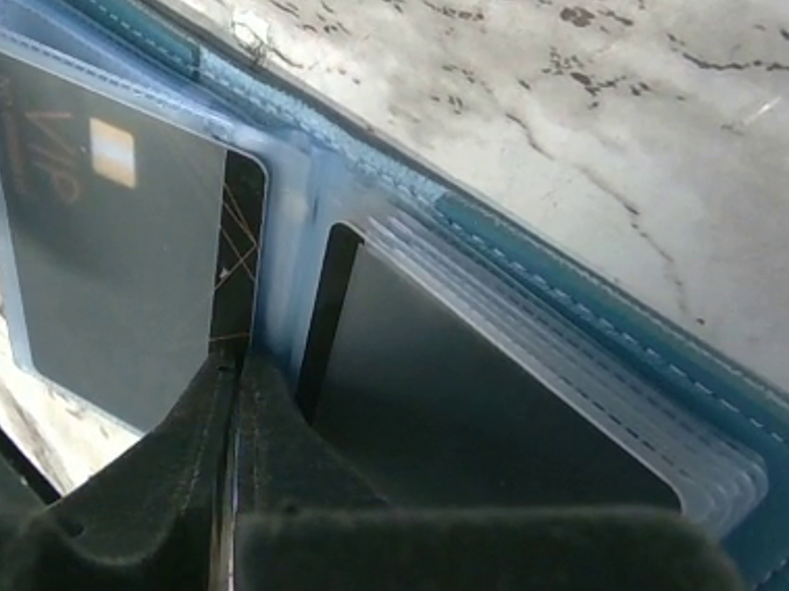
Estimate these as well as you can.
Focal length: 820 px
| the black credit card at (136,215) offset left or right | 2 cm left |
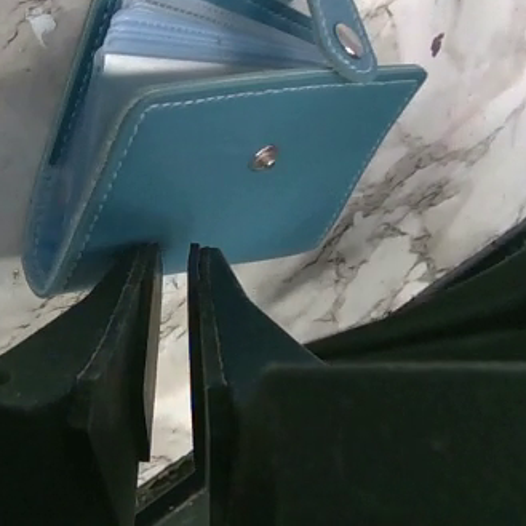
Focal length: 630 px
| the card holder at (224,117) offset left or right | 1 cm right |
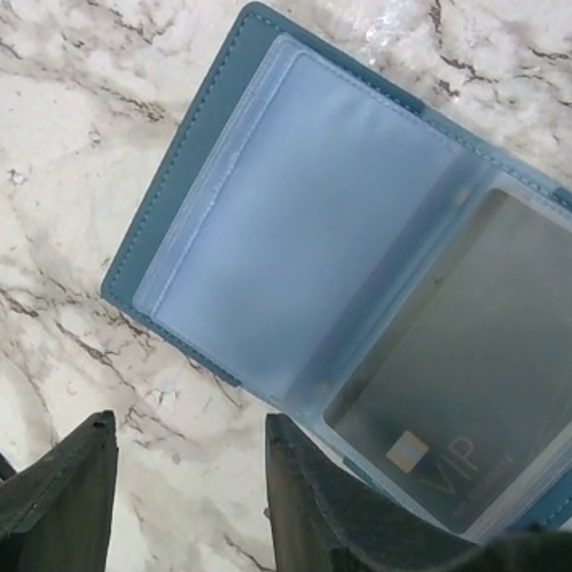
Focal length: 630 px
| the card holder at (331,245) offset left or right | 4 cm right |
